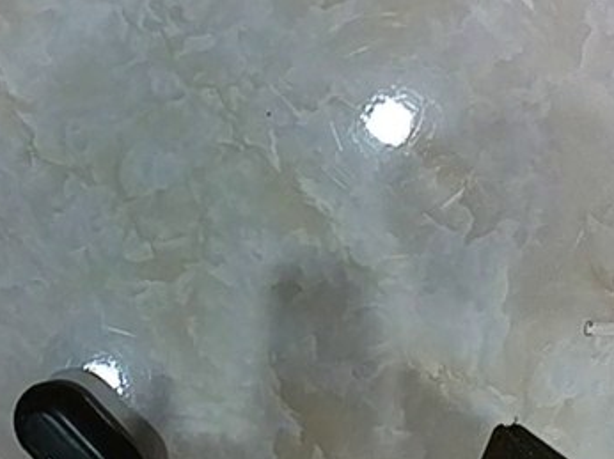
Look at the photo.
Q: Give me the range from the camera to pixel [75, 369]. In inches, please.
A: ~10 inches
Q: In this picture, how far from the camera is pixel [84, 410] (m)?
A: ~0.23 meters
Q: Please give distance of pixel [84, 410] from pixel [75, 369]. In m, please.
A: ~0.02 meters
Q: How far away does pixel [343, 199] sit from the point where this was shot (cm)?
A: ~24 centimeters
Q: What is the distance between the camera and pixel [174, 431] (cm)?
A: ~25 centimeters
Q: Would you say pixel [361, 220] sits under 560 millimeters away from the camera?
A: Yes
